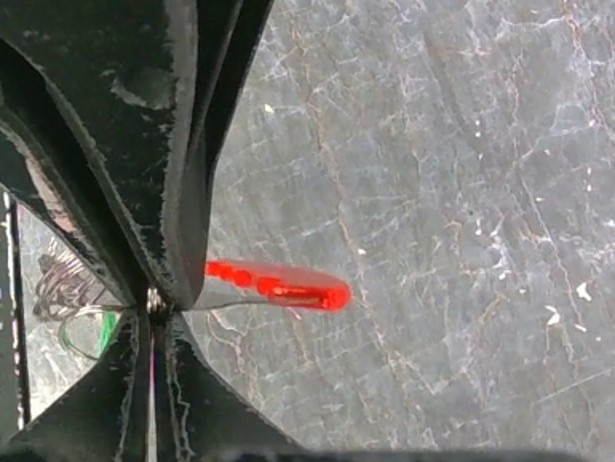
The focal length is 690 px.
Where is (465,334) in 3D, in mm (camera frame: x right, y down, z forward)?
(95, 65, 457)

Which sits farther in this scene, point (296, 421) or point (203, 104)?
point (296, 421)

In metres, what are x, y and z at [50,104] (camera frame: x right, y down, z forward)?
(-0.034, -0.017, 0.088)

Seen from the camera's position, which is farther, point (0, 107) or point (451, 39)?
point (451, 39)

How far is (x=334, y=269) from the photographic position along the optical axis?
17.37 inches

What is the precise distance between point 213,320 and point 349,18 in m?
0.206

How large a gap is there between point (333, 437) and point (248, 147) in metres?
0.187

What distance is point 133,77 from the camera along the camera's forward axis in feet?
0.238

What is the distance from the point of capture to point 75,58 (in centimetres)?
6.6

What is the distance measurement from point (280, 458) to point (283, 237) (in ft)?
1.318

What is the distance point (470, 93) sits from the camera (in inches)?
18.19

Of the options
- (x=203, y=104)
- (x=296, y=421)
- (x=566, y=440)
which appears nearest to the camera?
(x=203, y=104)

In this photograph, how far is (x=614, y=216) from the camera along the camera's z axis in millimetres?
479

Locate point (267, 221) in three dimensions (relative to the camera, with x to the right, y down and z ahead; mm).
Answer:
(-26, -6, 433)

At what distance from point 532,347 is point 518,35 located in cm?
19.5

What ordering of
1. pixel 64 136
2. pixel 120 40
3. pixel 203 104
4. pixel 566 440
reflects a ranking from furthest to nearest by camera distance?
pixel 566 440, pixel 203 104, pixel 64 136, pixel 120 40

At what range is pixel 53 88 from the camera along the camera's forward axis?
0.075 metres

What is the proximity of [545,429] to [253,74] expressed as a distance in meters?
0.286

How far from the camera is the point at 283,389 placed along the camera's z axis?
43.2 centimetres

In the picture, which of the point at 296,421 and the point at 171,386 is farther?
the point at 296,421

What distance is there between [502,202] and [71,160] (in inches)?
15.60

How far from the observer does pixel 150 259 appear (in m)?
0.122

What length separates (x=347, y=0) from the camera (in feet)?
1.469
